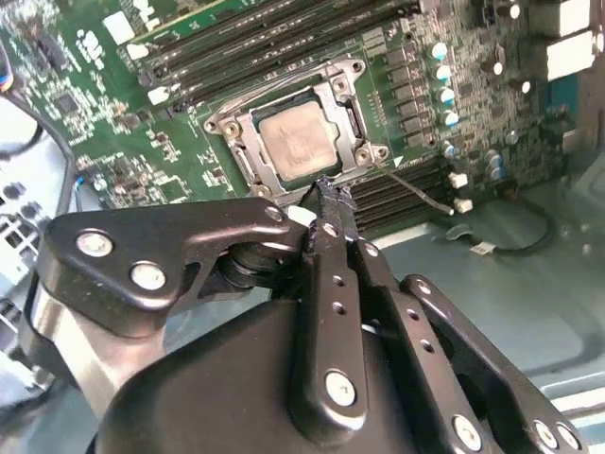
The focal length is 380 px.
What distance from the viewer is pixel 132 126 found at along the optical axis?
0.753ft

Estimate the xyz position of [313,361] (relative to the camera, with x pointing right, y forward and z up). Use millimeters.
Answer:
(2, 65, -23)

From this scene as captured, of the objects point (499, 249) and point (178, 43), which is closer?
point (178, 43)

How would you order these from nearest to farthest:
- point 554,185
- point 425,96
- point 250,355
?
1. point 250,355
2. point 425,96
3. point 554,185

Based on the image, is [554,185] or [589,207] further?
[554,185]

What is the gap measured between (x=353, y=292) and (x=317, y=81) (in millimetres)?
162

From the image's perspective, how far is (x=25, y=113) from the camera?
0.775 feet

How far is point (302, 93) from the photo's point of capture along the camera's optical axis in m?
0.218

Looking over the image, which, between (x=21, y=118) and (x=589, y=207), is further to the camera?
(x=21, y=118)

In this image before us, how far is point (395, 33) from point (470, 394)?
7.40 inches

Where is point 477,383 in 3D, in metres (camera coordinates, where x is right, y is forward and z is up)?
(0.045, 0.095, -0.040)

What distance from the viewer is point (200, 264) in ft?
0.301

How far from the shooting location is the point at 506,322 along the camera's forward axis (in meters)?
0.189

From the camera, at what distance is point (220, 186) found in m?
0.253

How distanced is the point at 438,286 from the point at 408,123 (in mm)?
100

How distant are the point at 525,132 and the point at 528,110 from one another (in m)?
0.015

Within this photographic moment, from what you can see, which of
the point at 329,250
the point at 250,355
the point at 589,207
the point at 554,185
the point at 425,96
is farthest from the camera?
the point at 554,185

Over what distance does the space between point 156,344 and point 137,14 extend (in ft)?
0.649

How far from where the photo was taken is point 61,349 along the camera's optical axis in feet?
0.225

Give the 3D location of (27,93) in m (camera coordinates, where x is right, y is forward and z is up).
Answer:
(-0.161, 0.218, 0.078)

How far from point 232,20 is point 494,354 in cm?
19.6

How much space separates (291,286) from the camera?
0.346ft

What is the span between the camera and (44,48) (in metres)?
0.206
